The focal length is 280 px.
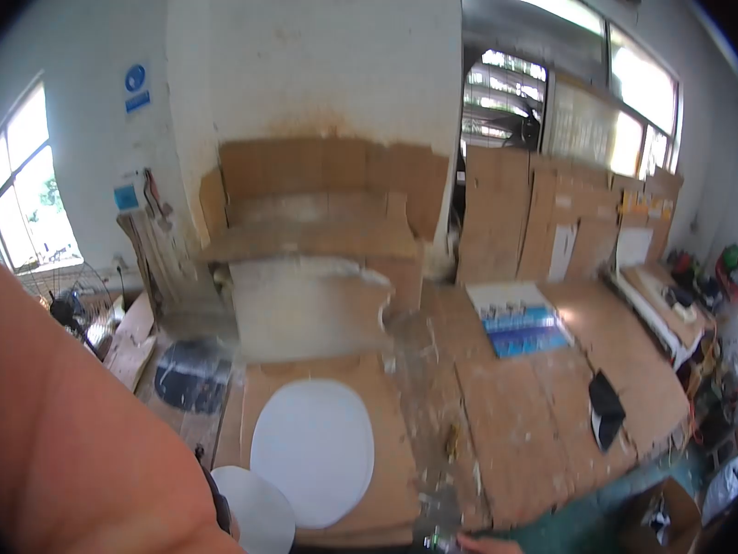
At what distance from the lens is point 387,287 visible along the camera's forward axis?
3.395ft

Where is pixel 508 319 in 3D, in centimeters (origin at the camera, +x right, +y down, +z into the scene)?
(66.4, 19.8, 121.8)

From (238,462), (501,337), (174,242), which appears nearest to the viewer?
(238,462)

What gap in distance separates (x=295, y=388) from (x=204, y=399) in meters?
0.353

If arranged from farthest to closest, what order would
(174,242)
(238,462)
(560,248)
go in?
(560,248) → (174,242) → (238,462)

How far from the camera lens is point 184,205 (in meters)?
0.863

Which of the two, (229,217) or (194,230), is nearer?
(194,230)

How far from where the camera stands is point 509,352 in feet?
3.471

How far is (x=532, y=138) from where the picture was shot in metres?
1.297

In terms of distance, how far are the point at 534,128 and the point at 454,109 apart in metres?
0.635

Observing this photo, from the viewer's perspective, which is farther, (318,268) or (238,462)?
(318,268)

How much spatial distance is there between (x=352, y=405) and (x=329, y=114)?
1095mm

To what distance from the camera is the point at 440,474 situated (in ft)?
2.237

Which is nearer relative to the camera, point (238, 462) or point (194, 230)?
point (238, 462)

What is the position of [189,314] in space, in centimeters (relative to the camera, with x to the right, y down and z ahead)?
(-78.6, 16.0, 105.3)

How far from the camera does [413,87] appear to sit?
968 millimetres

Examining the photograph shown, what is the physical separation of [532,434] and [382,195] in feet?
3.659

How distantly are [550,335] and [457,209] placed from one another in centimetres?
75.7

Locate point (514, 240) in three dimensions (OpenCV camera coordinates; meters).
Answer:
(0.755, -0.194, 1.324)

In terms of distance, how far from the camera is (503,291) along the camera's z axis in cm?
137.1

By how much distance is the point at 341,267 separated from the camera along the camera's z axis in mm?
1006

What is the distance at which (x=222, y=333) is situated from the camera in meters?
1.039

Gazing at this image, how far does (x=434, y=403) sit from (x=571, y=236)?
125.1cm
